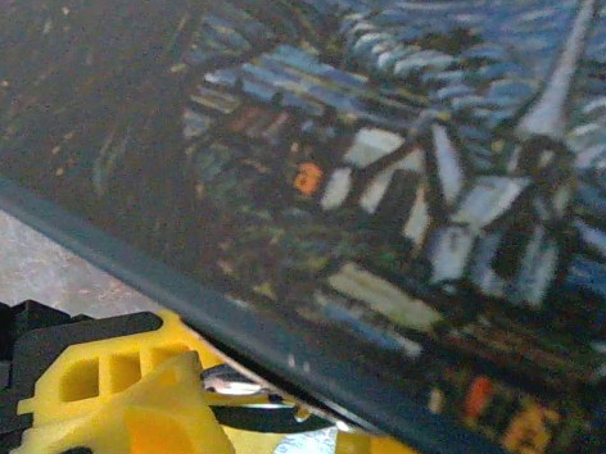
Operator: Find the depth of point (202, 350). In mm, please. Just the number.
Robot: 131
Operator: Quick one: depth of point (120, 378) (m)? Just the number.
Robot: 0.131
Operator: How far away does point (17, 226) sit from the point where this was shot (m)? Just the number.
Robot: 0.386
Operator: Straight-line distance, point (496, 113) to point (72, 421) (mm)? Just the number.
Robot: 117
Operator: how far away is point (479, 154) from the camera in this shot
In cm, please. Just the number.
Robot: 6.5
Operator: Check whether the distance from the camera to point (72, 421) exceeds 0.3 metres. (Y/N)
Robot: N
